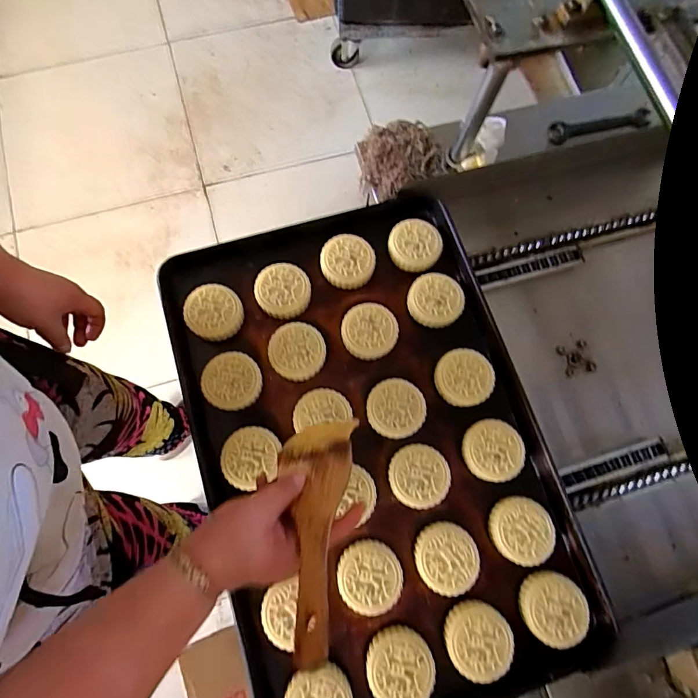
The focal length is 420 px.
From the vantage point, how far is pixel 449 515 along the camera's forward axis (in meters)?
0.50

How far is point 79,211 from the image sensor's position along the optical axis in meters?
1.34

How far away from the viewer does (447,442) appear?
518mm

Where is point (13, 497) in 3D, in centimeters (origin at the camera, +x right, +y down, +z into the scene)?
(-20.6, 9.1, 25.7)

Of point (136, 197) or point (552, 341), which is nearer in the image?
point (552, 341)

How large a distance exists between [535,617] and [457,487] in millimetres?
156

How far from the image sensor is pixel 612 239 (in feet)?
2.08

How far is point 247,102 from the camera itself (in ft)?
4.66

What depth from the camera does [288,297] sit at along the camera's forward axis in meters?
0.54

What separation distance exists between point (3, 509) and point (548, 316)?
62.2 cm

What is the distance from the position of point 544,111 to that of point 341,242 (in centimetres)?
41.8

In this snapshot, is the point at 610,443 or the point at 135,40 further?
the point at 135,40

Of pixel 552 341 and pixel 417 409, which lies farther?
pixel 552 341

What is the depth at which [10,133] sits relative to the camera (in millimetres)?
1419

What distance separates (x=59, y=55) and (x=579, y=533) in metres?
2.02

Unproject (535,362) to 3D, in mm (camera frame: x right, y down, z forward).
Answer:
(261, 19, 585)

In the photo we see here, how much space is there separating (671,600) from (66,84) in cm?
203.6

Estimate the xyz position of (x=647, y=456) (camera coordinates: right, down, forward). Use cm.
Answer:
(38.7, 14.0, 54.2)

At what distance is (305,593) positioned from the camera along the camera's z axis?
312 millimetres

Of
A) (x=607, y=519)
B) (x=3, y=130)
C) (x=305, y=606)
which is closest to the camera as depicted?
(x=305, y=606)

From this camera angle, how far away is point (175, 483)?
1119mm

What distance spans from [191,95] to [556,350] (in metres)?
1.44

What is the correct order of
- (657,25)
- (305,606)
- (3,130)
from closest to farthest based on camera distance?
(305,606)
(657,25)
(3,130)
